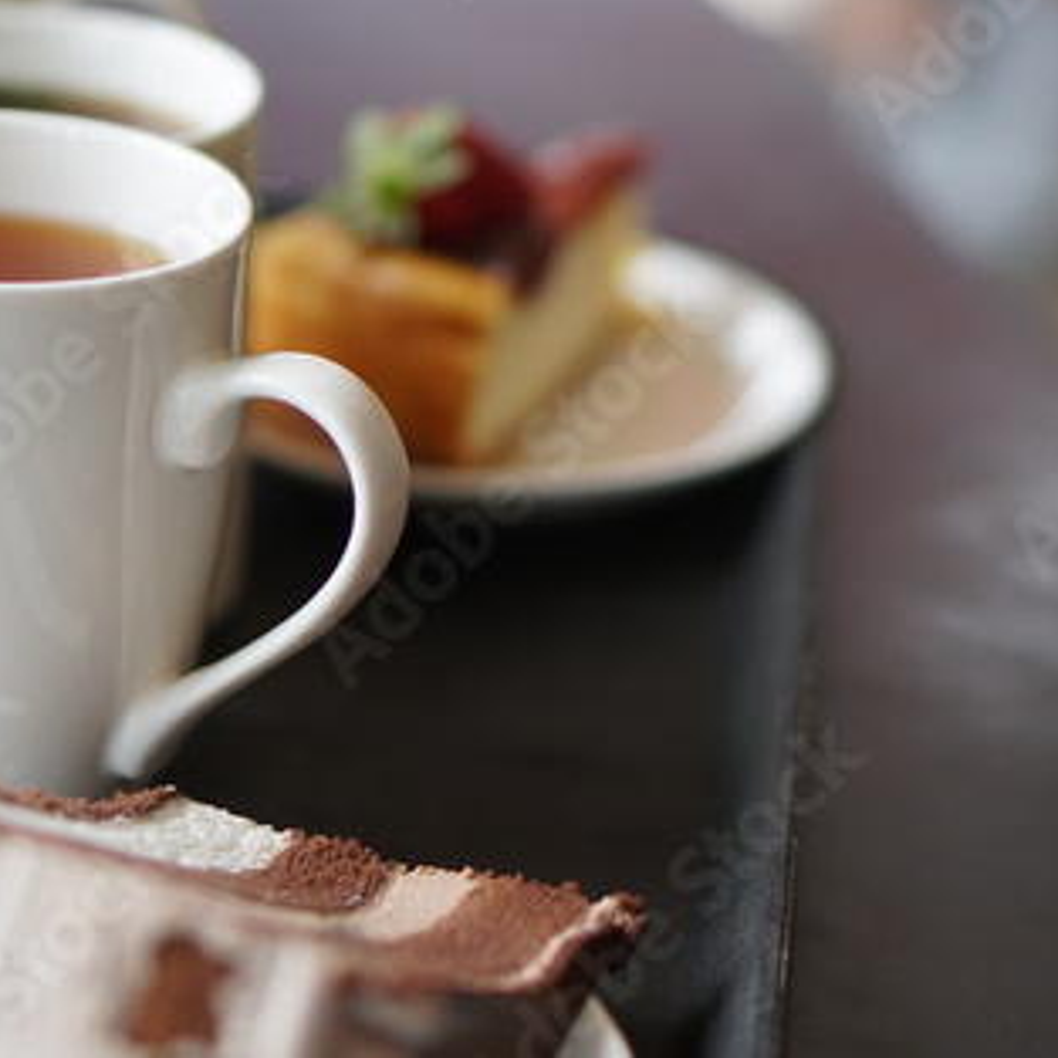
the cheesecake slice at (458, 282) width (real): 7.6 cm.
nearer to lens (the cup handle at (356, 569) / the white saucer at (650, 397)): The cup handle.
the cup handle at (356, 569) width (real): 4.0 cm.
